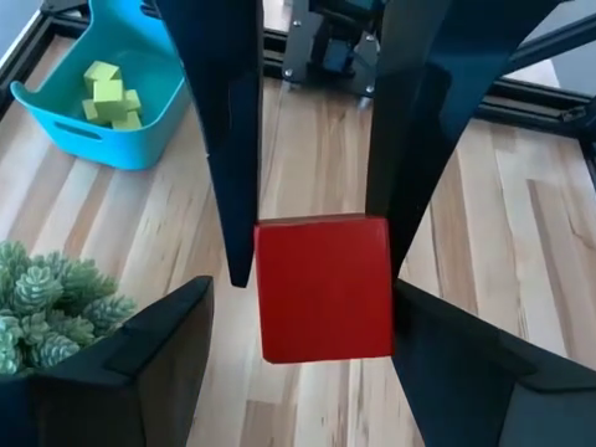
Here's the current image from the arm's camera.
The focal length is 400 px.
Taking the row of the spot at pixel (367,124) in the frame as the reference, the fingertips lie below it.
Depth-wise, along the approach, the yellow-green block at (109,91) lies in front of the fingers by 36.9cm.
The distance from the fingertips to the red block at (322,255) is 2.4cm.
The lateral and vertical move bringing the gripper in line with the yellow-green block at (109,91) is 18.6cm left and 4.6cm up.
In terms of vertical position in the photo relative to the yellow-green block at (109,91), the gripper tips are further down.
